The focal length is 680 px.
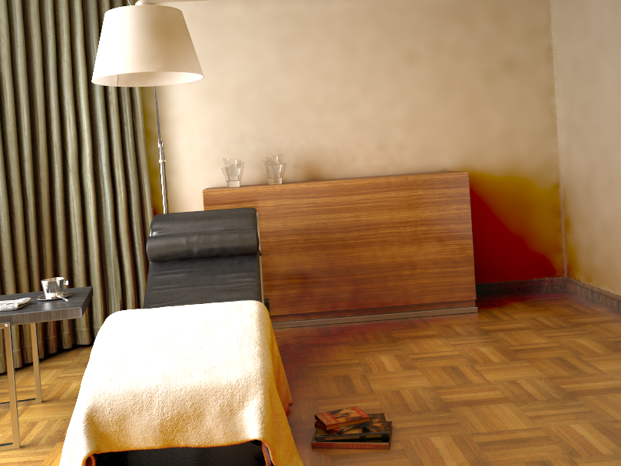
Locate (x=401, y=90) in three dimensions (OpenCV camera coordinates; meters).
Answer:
(0.63, -0.98, 4.64)

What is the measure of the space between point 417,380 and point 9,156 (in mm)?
2454

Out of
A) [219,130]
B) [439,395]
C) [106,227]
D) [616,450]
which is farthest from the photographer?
[219,130]

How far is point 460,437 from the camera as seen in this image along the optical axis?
2.53 meters

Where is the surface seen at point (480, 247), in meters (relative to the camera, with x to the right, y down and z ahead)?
(1.18, 0.10, 4.79)

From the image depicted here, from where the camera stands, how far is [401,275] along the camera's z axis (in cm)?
431

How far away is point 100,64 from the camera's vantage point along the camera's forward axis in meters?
2.57

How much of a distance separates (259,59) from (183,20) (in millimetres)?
1905

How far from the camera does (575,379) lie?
3057mm

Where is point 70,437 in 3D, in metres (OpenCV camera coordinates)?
(-0.75, 0.64, 2.16)

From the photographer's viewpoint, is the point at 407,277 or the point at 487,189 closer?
the point at 407,277

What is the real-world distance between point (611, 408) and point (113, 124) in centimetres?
310

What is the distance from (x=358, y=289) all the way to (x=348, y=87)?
1.39 metres

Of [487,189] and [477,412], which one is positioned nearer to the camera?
[477,412]

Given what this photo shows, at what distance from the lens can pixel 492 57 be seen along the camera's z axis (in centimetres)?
466

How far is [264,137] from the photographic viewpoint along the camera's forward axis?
460 cm

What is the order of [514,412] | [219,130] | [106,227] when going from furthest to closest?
[219,130] → [106,227] → [514,412]

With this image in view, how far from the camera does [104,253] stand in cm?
418

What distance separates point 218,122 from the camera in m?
4.56

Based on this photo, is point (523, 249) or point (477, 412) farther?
point (523, 249)

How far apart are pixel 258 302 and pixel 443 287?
2.02 metres

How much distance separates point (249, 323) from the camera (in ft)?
8.00

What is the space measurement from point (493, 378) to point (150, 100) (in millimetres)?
2813
